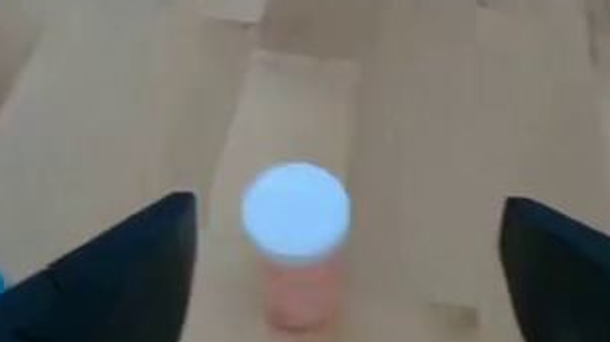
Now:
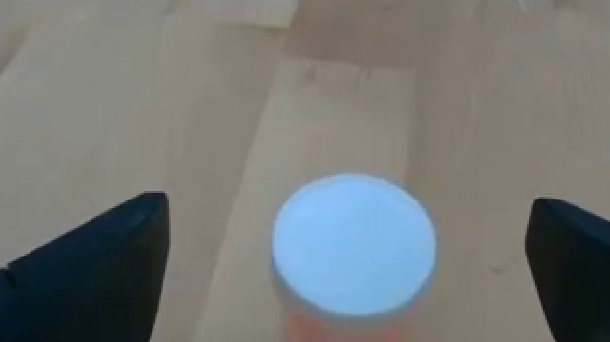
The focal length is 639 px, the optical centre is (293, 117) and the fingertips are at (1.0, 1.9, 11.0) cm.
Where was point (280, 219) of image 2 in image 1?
[247, 197]
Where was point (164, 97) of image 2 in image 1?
[159, 86]
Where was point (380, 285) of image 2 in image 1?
[315, 240]
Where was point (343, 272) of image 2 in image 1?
[290, 232]
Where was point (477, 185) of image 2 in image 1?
[402, 159]
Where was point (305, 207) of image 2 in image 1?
[267, 185]
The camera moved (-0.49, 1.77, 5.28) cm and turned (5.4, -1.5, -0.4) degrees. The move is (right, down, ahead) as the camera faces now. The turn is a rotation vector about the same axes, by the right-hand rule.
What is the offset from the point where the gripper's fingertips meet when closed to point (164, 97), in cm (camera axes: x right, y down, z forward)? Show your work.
Same point in image 1: (159, 86)
Lens distortion: small
Corrected for the turn = (159, 86) rotated by (-5.4, 1.5, 0.4) degrees = (176, 145)
Shift in y = 145 - 97 = 48 px
Pixels from centre = 145 - 117 = 28 px
Depth = (focal length * move down - pixels from centre * move ahead) / shift = (639 * 1.77 - 28 * 5.28) / 48 = (1131.03 - 147.84) / 48 = 983.19 / 48 = 20.5 cm
Right of the camera = (x - centre x) * depth / focal length = (164 - 293) * 20.5 / 639 = -4.1 cm
Down from the camera = (y - centre y) * depth / focal length = (97 - 117) * 20.5 / 639 = -0.6 cm
From the fingertips = (right, down, depth) - fingertips = (-4.1, -0.6, 20.5) - (1.0, 1.9, 11.0) = (-5.1, -2.5, 9.5) cm
Would the fingertips close on that exact spot? no
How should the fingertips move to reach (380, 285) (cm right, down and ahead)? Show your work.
Same point in image 1: (315, 240)
Lens distortion: small
Corrected for the turn = (315, 240) rotated by (-5.4, 1.5, 0.4) degrees = (331, 304)
Shift in x = 331 - 380 = -49 px
Pixels from centre = 331 - 293 = 38 px
Depth = (focal length * move right - pixels from centre * move ahead) / shift = (639 * (-0.49) - 38 * 5.28) / (-49) = (-313.11 - 200.64) / (-49) = -513.75 / (-49) = 10.5 cm
Right of the camera = (x - centre x) * depth / focal length = (380 - 293) * 10.5 / 639 = 1.4 cm
Down from the camera = (y - centre y) * depth / focal length = (285 - 117) * 10.5 / 639 = 2.8 cm
From the fingertips = (right, down, depth) - fingertips = (1.4, 2.8, 10.5) - (1.0, 1.9, 11.0) = (0.4, 0.9, -0.5) cm
Would the fingertips close on that exact spot? yes
